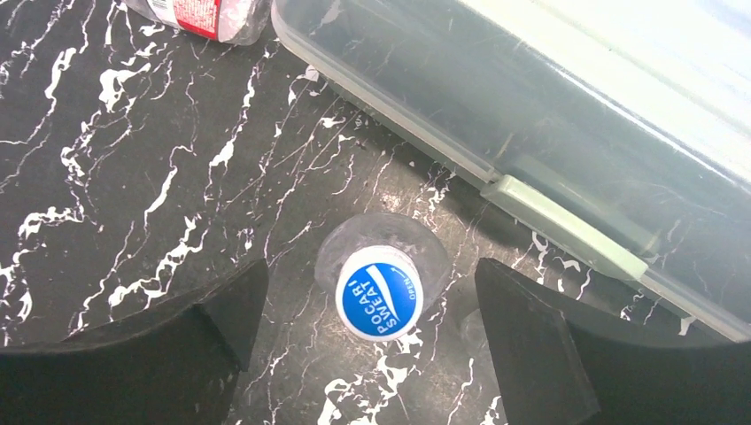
How far apart are the fingertips and the blue-and-white cap @ (379, 287)? 2.4 cm
